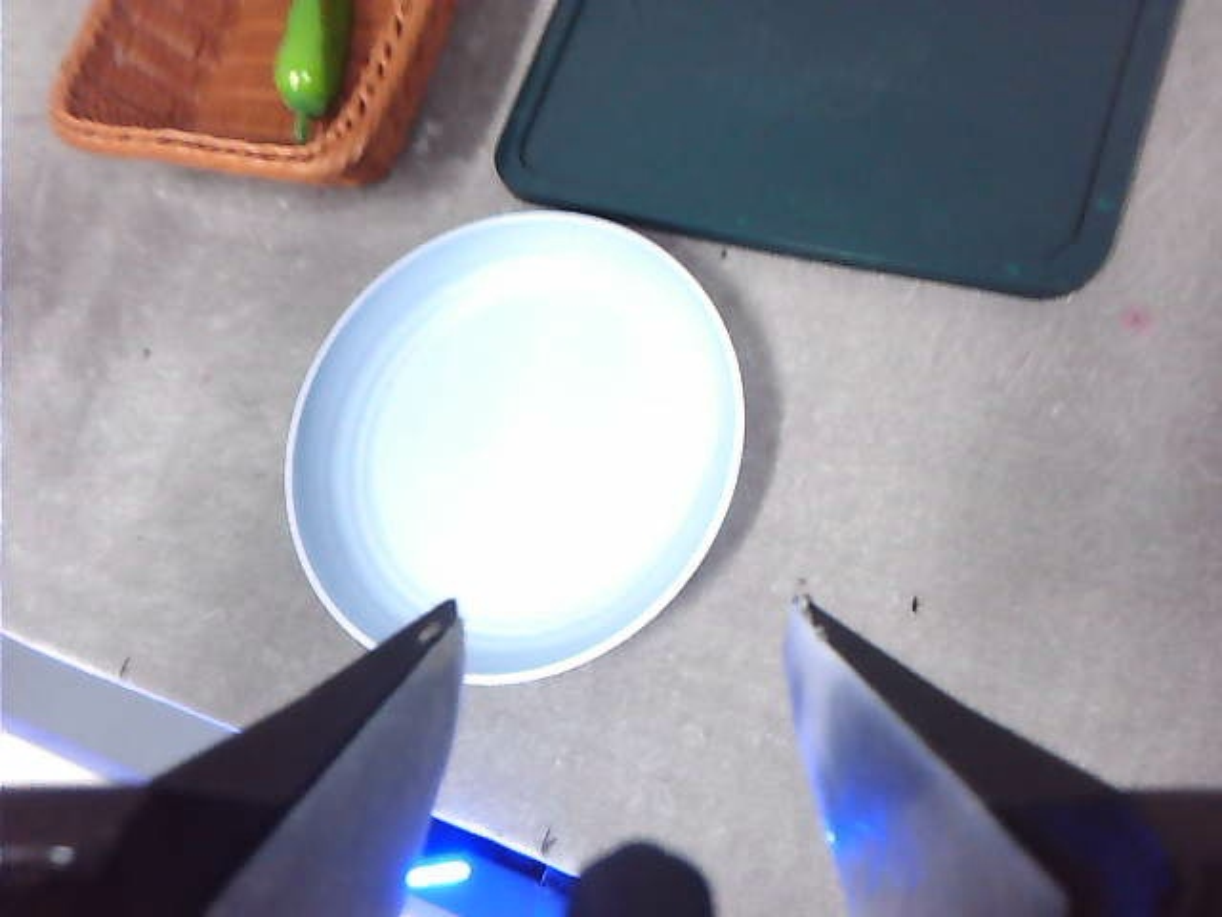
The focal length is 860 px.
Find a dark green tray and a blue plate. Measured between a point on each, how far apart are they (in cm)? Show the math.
Dark green tray: pixel (841, 125), depth ≈ 36.8 cm
Blue plate: pixel (518, 440), depth ≈ 37.2 cm
Offset across the image ≈ 19.3 cm
Depth offset = 37.2 − 36.8 = 0.4 cm
Distance = √(offset across the image² + depth offset²) = √(19.3² + 0.4²) = 19.3 cm
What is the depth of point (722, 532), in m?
0.338
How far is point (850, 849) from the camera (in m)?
0.107
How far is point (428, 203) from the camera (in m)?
0.421
